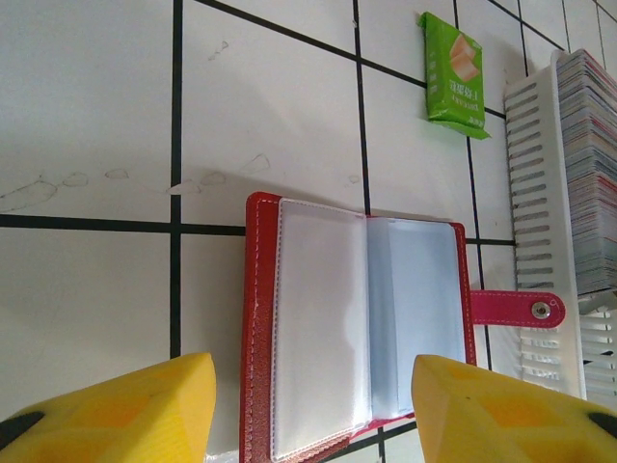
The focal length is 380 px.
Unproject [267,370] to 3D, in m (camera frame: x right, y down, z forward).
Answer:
(-0.014, 0.049, 0.135)

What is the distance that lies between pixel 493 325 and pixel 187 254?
0.207m

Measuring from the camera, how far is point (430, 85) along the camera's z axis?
238mm

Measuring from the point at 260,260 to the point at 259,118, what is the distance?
7.2 centimetres

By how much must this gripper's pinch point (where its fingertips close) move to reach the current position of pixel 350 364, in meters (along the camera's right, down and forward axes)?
(0.018, 0.022, 0.072)

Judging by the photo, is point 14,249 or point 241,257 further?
point 241,257

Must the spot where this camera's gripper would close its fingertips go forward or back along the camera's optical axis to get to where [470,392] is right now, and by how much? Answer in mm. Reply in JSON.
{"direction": "back", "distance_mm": 23}

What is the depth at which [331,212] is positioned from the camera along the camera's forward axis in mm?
161

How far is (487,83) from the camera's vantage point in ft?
0.944

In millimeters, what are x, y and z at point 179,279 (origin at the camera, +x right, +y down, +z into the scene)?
(-48, 17, 143)

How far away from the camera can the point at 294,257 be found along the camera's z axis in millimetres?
147

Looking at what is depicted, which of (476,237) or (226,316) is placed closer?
(226,316)

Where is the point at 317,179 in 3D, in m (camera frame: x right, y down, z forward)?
(0.005, -0.026, 0.185)

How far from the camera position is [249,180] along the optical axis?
0.164 metres

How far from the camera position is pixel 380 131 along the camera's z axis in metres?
0.214

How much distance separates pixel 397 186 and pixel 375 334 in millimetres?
85

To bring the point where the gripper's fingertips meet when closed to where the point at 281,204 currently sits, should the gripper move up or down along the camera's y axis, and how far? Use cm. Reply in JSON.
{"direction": "up", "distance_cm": 4.5}

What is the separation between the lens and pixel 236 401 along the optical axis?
5.86 inches

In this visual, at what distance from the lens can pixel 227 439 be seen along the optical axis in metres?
0.145

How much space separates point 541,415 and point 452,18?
0.937 feet

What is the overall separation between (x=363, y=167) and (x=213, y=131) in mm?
83

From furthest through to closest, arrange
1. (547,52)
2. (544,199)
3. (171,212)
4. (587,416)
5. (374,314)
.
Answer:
(547,52) > (544,199) > (374,314) > (171,212) > (587,416)

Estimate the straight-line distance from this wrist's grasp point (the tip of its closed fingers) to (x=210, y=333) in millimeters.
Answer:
65

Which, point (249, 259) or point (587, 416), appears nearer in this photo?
point (587, 416)

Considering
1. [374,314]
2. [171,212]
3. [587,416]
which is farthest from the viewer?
[374,314]

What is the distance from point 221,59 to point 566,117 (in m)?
0.231

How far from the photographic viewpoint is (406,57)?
236 millimetres
